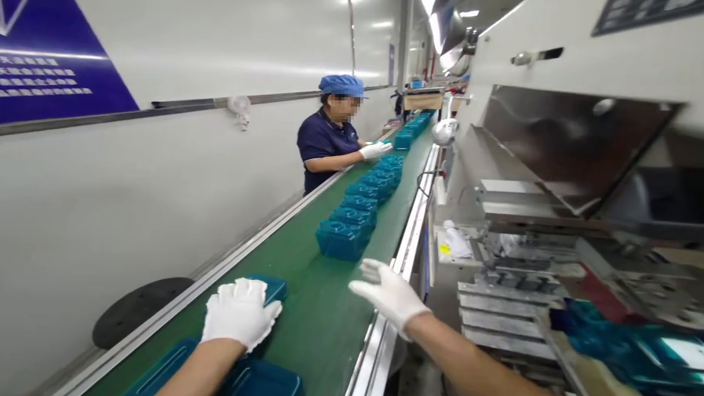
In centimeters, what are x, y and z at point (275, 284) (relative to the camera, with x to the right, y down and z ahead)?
(-15.2, 22.9, 49.4)

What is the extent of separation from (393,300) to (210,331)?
271mm

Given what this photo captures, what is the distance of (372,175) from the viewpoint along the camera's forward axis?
2.824 ft

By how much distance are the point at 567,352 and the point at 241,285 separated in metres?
0.507

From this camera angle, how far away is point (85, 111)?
92.0cm

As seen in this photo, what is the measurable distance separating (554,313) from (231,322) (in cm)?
46.0

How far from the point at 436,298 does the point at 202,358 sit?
19.17 inches

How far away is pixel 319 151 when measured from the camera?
46.11 inches

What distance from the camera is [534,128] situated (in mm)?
342

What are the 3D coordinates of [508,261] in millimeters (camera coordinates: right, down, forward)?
(318, 172, 498)

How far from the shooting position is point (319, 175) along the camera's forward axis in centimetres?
138.1

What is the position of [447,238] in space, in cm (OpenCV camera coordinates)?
(22.5, 12.7, 57.6)

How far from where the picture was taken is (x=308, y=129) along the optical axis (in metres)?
1.161

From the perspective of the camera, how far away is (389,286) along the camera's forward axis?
36.9cm

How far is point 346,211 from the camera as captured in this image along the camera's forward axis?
2.023ft

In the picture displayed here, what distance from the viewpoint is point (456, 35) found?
174.7 centimetres
